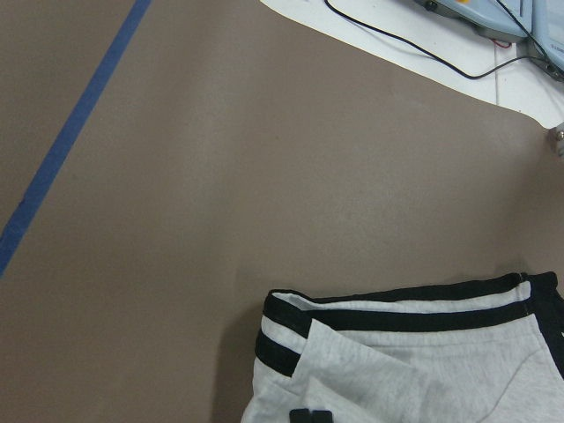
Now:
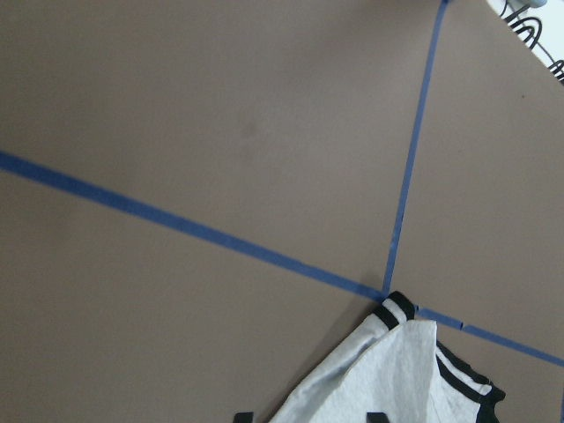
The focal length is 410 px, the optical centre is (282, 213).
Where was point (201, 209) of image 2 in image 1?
out of view
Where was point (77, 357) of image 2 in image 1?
out of view
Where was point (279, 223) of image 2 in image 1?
out of view
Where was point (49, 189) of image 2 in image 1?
out of view
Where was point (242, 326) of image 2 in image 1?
out of view
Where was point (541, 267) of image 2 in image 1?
out of view
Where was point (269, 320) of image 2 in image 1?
out of view
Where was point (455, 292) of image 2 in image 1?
out of view
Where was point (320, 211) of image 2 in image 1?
out of view
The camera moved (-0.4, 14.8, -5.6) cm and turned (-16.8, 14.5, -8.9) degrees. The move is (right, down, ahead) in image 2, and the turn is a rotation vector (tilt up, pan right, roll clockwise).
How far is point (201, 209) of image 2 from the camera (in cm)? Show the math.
Same point in image 1: out of view, so can't triangulate
Depth by eye ≈ 28.6 cm
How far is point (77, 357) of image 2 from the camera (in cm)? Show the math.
Same point in image 1: out of view, so can't triangulate
Depth by eye ≈ 23.9 cm
